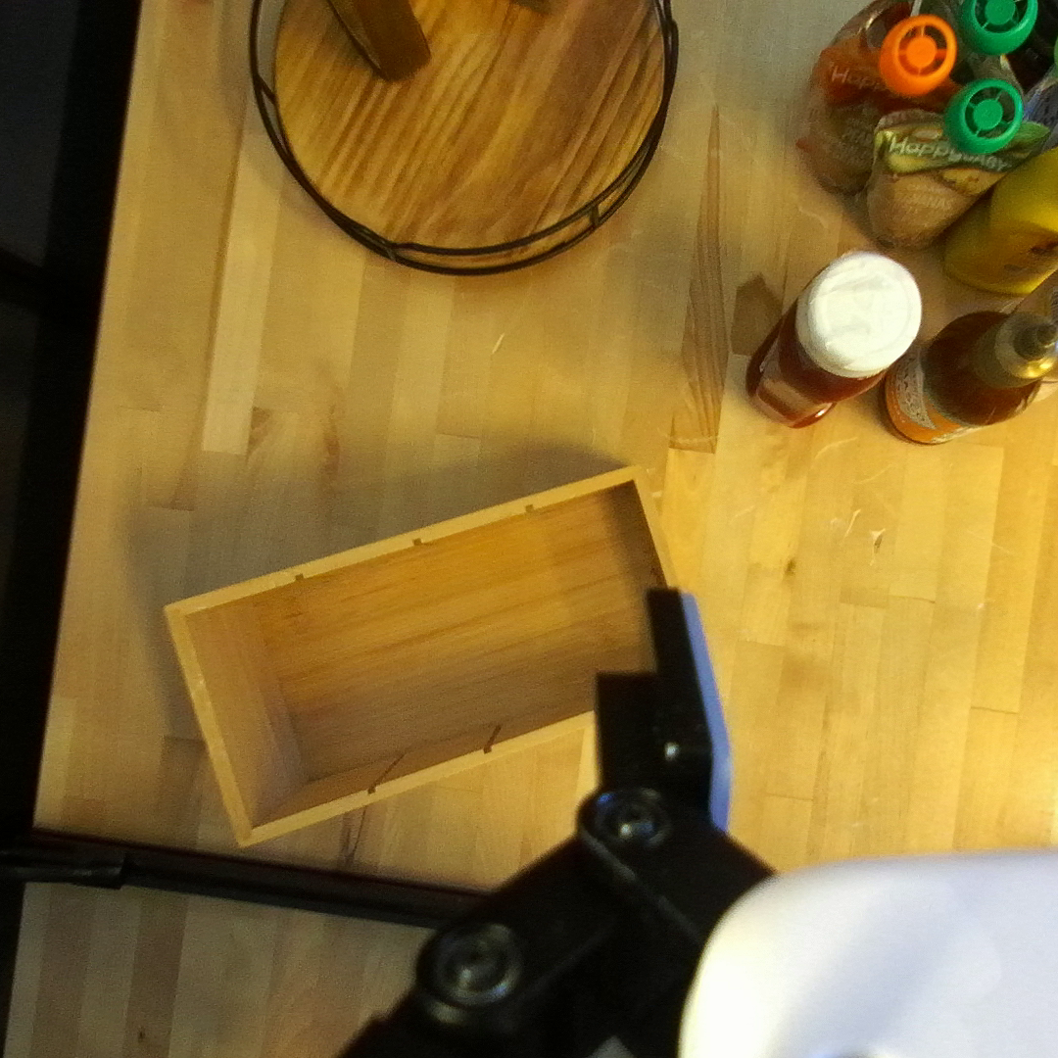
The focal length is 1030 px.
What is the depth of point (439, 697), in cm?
61.3
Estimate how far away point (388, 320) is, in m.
0.62
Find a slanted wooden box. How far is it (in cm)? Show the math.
Location: (394, 659)
Edges: (201, 727), (667, 582)
Span in the image = √((667 - 201)² + (727 - 582)²) = 488 px
Physical span ≈ 26.8 cm
Depth = focal length · physical span / span in the image = 1030 · 26.8 / 488 = 56.6 cm
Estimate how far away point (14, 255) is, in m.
0.79
